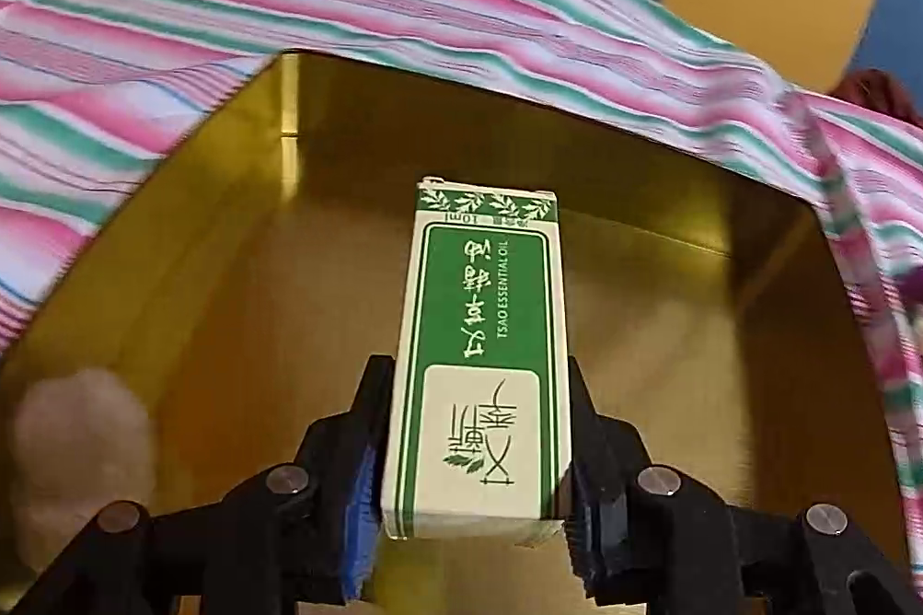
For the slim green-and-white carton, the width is 0.029 metres.
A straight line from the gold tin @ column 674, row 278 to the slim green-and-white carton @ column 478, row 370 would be 0.190 metres long.
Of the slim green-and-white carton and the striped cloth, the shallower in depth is the slim green-and-white carton.
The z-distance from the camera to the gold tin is 0.256 metres.
